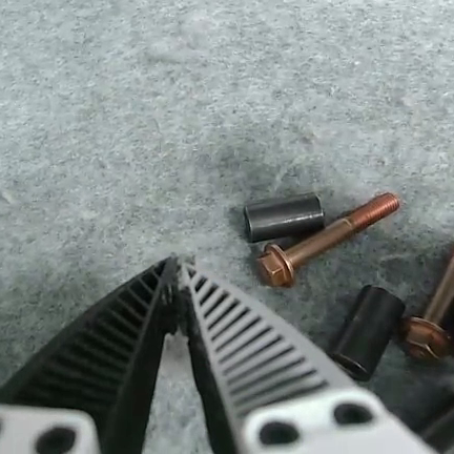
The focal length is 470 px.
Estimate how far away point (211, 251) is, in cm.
21.3
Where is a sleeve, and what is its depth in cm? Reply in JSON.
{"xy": [284, 218], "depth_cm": 20.6}
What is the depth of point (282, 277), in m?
0.194
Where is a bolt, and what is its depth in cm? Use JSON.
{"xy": [326, 239], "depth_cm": 20.3}
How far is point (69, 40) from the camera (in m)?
0.307
